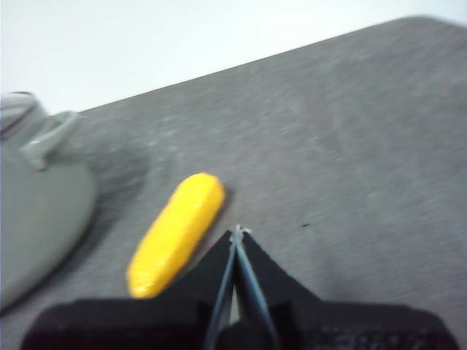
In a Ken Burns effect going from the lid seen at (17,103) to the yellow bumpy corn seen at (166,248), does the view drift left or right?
right
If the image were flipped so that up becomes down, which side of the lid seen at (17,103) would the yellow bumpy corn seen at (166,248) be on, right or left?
right
